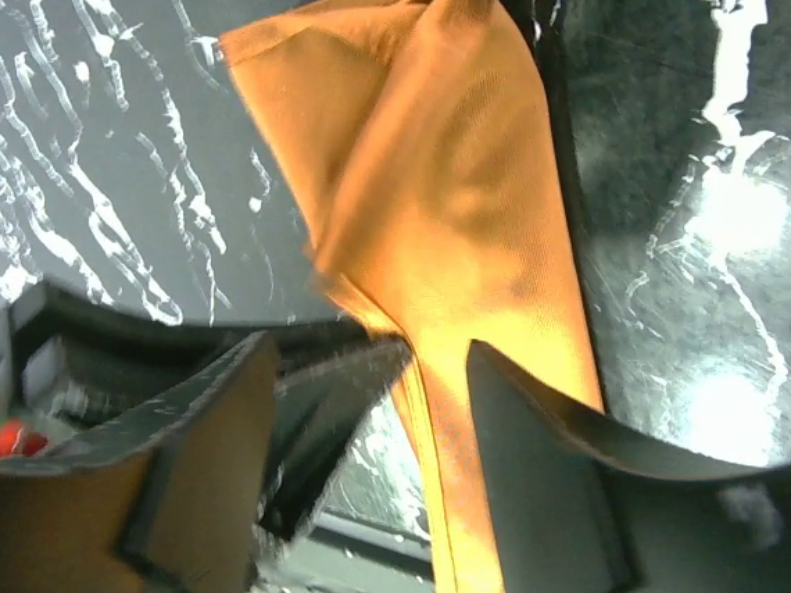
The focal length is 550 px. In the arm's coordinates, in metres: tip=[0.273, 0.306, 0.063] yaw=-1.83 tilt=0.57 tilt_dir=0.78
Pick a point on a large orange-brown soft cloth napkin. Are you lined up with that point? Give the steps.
Large orange-brown soft cloth napkin: pixel (392, 92)
Spot straight below the gripper: (421, 287)
Gap right in the picture ≈ -0.007 m
Gap up in the picture ≈ 0.062 m
Picture right, in the arm's axes = (cos(yaw), sin(yaw)) = (cos(-1.83), sin(-1.83)) = (-0.256, -0.967)
Picture up, in the arm's axes = (-sin(yaw), cos(yaw)) = (0.967, -0.256)
Move = gap right × picture right + gap up × picture up = -0.007 × (-0.256, -0.967) + 0.062 × (0.967, -0.256) = (0.062, -0.009) m
Goal = tip + move = (0.273, 0.306) + (0.062, -0.009) = (0.335, 0.297) m
Distance to move = √(0.062² + (-0.009)²) = 0.063 m
Lined up (within 0.02 m)? 0.063 ≥ 0.02, so no
